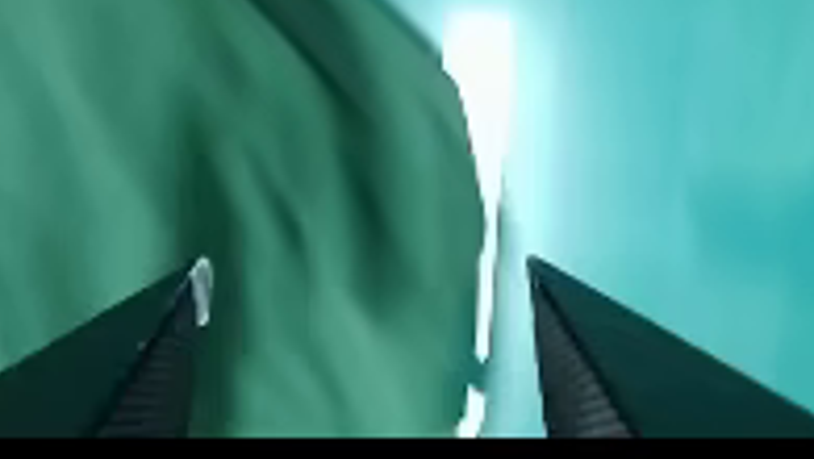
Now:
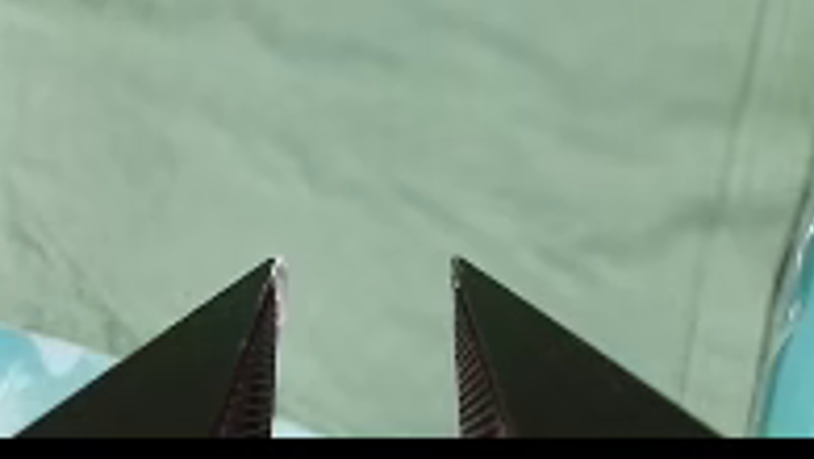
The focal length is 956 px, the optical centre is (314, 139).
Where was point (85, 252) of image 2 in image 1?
hidden
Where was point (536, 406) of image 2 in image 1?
on the gripper
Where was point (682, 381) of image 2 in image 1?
out of view
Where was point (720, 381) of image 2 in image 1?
out of view
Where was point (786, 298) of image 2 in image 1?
out of view
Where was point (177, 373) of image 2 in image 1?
on the gripper
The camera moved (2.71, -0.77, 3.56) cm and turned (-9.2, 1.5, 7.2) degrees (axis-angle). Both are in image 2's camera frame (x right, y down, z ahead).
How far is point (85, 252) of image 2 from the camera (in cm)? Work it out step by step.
In image 1: hidden, so can't triangulate
Estimated depth ≈ 44.7 cm
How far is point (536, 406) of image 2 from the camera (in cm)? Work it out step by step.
In image 1: it moves with the camera, so can't triangulate
Estimated depth ≈ 13.4 cm
